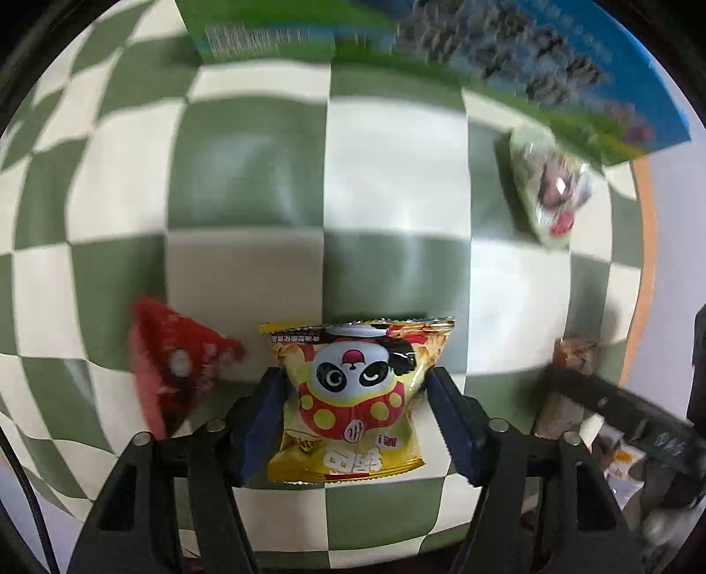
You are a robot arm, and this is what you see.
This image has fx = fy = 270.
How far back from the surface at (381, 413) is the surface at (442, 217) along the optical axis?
Approx. 22 millimetres
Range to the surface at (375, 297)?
Approx. 121 millimetres
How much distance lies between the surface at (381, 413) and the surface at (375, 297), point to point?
Approx. 50 millimetres
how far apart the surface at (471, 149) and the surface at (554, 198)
Approx. 54 millimetres
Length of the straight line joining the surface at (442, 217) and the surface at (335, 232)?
Approx. 52 millimetres
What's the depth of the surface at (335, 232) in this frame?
Approx. 114 millimetres
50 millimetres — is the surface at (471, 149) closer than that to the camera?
No
